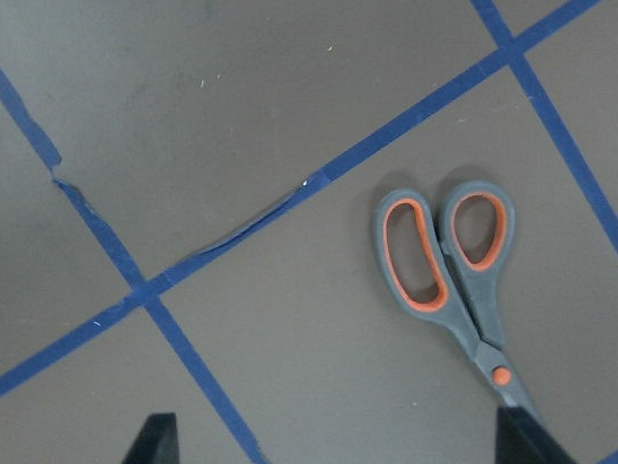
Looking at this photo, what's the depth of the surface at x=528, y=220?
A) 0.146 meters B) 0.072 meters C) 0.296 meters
C
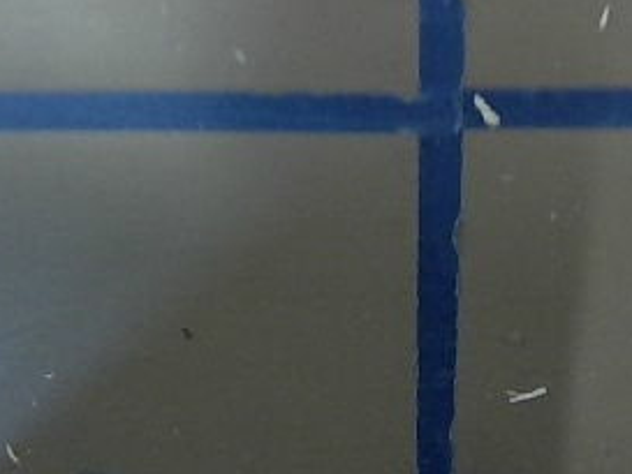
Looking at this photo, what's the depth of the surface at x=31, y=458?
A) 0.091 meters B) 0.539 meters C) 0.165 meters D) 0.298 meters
D
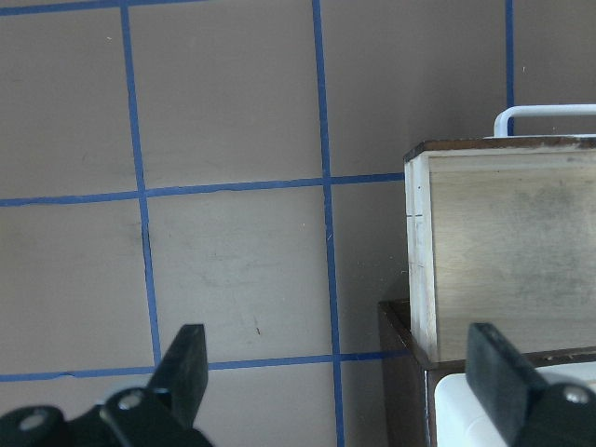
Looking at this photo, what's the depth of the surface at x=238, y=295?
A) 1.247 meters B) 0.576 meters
B
